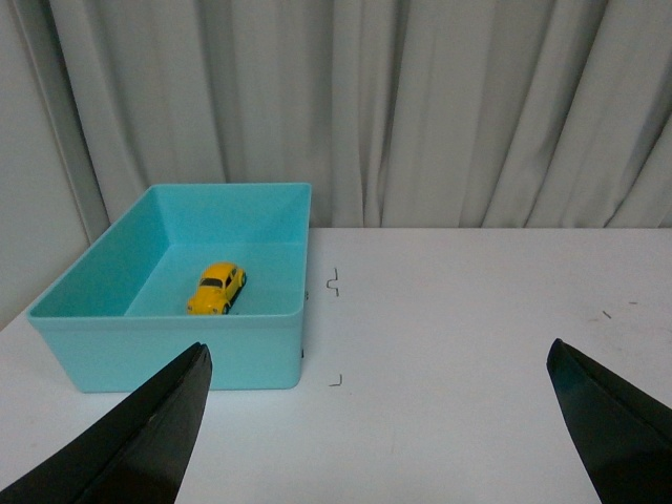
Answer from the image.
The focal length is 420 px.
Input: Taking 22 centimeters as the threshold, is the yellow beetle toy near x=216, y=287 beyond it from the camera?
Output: yep
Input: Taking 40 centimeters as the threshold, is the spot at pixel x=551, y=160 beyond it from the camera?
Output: yep
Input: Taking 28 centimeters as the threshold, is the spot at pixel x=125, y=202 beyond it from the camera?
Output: yep
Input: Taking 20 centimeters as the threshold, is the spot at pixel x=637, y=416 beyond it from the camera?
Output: nope
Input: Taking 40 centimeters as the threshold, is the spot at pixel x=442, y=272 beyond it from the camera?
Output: yep
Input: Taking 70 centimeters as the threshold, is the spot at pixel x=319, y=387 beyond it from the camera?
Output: nope
